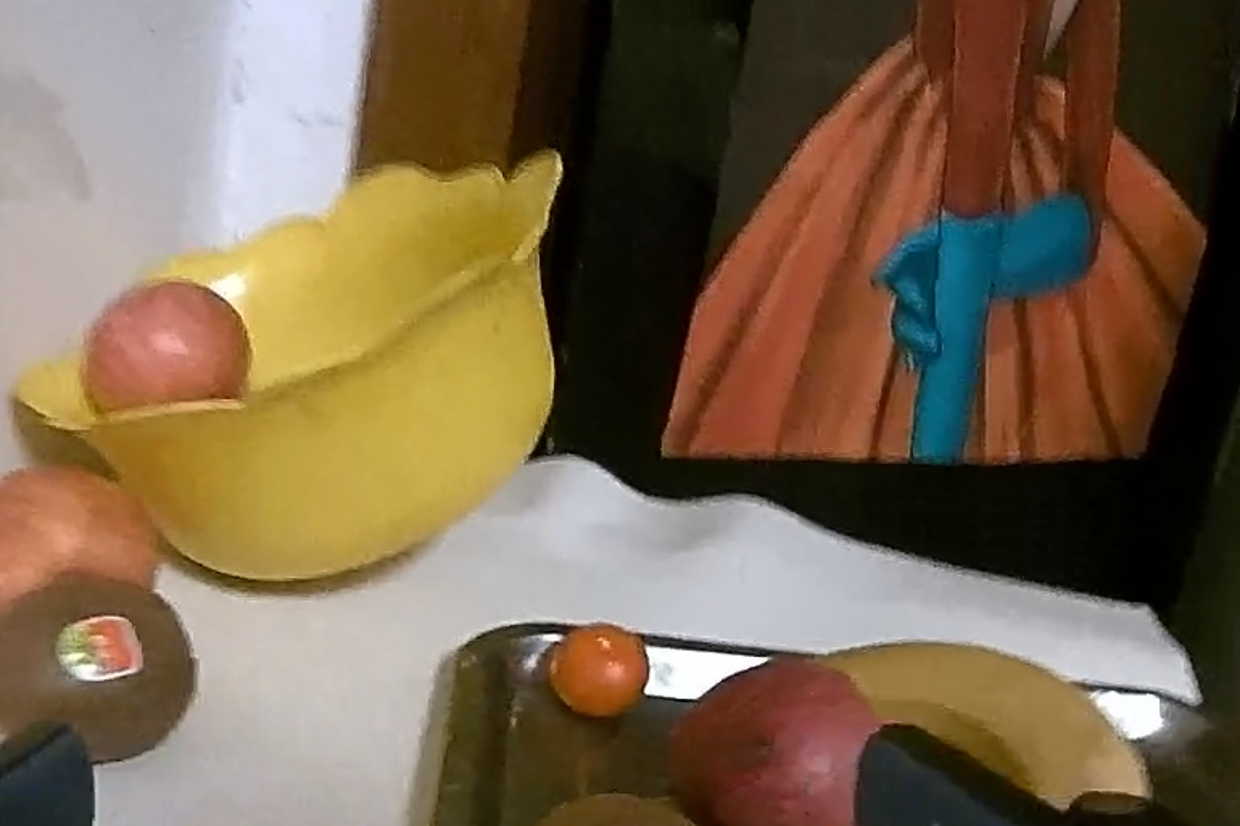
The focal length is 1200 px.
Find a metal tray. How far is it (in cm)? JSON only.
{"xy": [450, 778], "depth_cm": 34.3}
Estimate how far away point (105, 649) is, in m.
0.318
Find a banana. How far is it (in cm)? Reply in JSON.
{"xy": [1029, 714], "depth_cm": 30.6}
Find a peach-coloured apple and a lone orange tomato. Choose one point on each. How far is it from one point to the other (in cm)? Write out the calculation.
Peach-coloured apple: at (55, 536), depth ≈ 35.8 cm
Lone orange tomato: at (598, 669), depth ≈ 39.6 cm
Gap in the image plane ≈ 17.9 cm
Depth gap = 39.6 - 35.8 = 3.8 cm
Total distance = sqrt(gap in the image plane^2 + depth gap^2) = sqrt(17.9^2 + 3.8^2) = 18.3 cm
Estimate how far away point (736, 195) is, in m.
0.848
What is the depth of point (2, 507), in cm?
36.4
